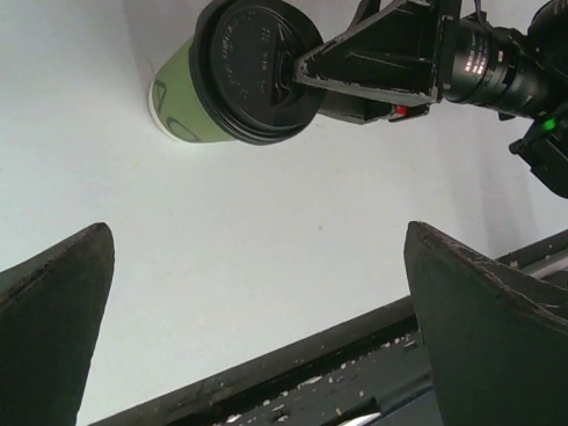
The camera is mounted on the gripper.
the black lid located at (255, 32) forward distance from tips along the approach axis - 162 millimeters
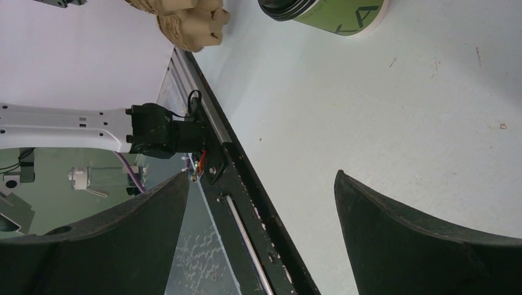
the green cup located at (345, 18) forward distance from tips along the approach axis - 162 millimeters
